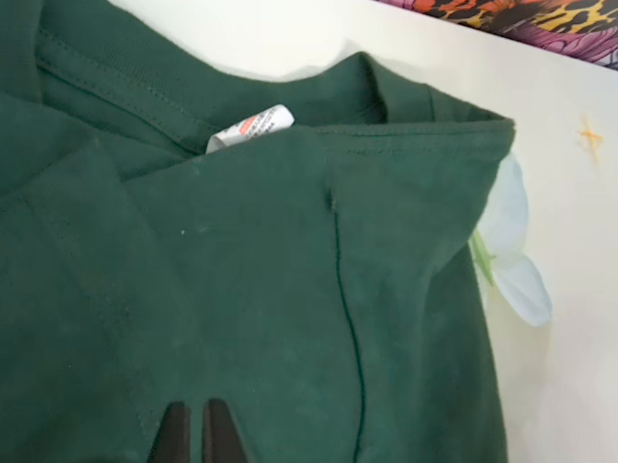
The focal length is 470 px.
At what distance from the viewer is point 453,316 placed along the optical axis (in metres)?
0.219

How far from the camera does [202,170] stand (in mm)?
158

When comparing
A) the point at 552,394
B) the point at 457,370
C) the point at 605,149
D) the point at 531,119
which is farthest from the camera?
the point at 605,149

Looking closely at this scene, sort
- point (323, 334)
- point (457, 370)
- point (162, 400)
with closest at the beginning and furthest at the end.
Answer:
1. point (162, 400)
2. point (323, 334)
3. point (457, 370)

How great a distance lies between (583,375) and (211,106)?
9.34 inches

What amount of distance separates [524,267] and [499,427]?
0.088 meters

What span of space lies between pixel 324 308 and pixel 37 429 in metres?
0.101

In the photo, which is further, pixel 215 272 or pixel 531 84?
pixel 531 84

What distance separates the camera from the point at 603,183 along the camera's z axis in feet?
1.178

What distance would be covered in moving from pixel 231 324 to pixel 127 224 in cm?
4.6

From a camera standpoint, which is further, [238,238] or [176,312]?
[238,238]

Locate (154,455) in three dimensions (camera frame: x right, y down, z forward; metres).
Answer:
(-0.026, 0.035, 0.081)

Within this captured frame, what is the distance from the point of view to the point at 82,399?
0.123 metres

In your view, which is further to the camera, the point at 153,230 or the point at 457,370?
the point at 457,370

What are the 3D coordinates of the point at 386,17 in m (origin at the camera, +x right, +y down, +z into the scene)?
(0.039, -0.106, 0.252)

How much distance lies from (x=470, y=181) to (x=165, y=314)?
0.151 metres

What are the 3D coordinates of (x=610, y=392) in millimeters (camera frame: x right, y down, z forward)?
(151, 75, 305)

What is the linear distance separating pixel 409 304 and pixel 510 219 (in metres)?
0.108

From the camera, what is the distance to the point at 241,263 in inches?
6.44

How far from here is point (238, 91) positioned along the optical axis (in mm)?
177

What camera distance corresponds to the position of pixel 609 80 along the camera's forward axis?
404 mm

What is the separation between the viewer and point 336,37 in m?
0.226

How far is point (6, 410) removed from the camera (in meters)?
0.113
